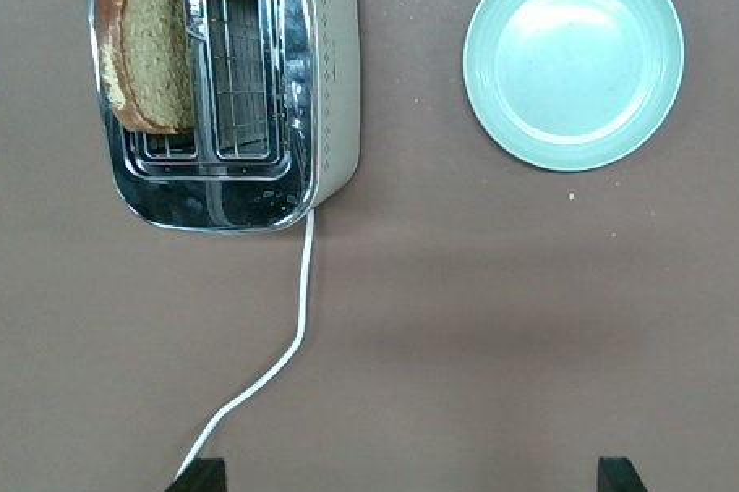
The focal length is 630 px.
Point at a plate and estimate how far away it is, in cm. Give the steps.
Position in the image: (572, 49)
Edge pixels: (464, 58), (683, 58)
Apparent size = 683 - 464 = 219 px
Actual size ≈ 19.8 cm
Distance from the camera = focal length × actual size / apparent size = 630 × 19.8 / 219 = 57.0 cm
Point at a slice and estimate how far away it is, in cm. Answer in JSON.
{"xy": [141, 16], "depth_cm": 39.8}
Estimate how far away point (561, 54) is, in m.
0.583
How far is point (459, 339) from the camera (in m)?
0.660
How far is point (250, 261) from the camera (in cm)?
64.8
